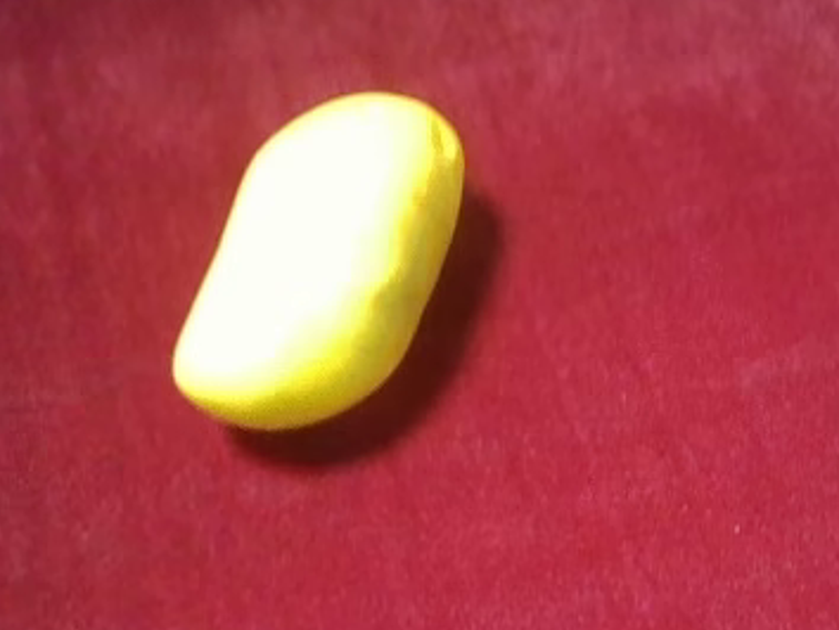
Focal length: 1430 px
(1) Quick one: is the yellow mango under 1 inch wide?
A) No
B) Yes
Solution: A) No
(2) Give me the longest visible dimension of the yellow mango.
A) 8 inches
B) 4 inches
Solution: B) 4 inches
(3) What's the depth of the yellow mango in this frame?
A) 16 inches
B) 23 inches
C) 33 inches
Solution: A) 16 inches
